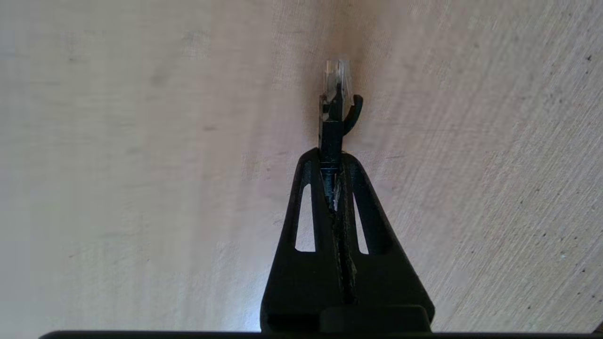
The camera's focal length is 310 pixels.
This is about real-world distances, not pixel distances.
The distance from pixel column 284, row 117 to pixel column 149, row 147 is 7.0 centimetres.
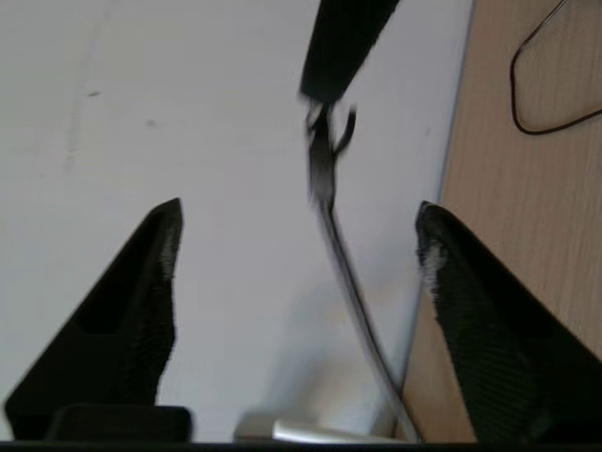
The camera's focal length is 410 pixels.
The distance from pixel column 454, row 173 to pixel column 208, row 290 is 33.2 centimetres.
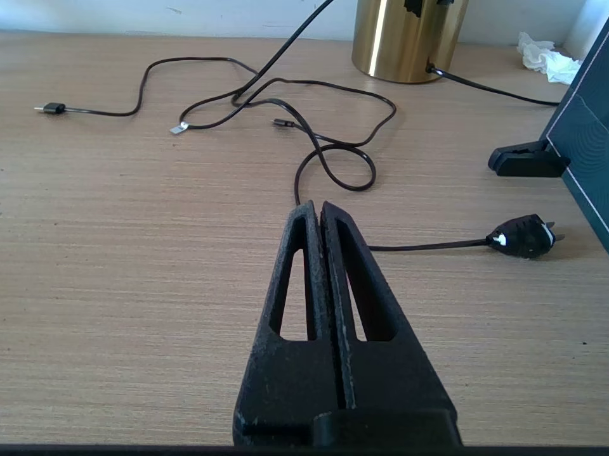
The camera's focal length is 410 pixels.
The distance from pixel column 422, row 52 to pixel column 428, row 259 is 27.0 centimetres.
